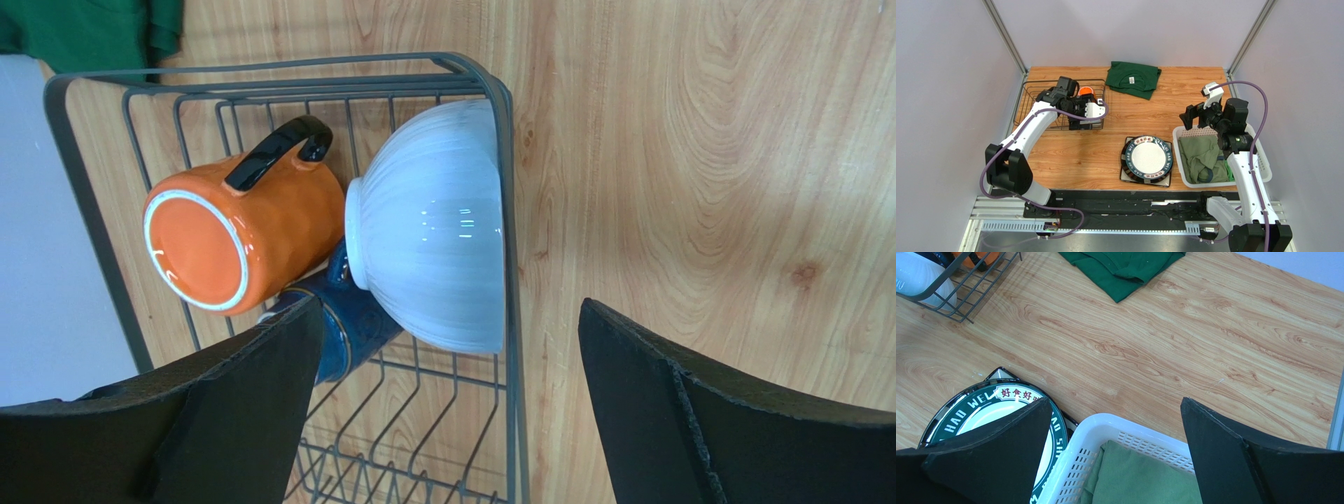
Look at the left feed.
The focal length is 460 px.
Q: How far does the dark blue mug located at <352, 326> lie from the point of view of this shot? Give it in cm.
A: 26.7 centimetres.
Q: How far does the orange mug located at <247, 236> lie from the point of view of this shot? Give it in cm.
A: 23.2 centimetres.
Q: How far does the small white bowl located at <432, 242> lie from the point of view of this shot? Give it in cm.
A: 17.7 centimetres.
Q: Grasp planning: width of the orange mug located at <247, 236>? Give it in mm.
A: 80 millimetres.
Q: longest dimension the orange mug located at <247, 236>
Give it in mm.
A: 116 millimetres.
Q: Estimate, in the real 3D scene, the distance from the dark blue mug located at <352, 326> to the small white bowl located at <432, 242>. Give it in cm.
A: 11.3 centimetres.
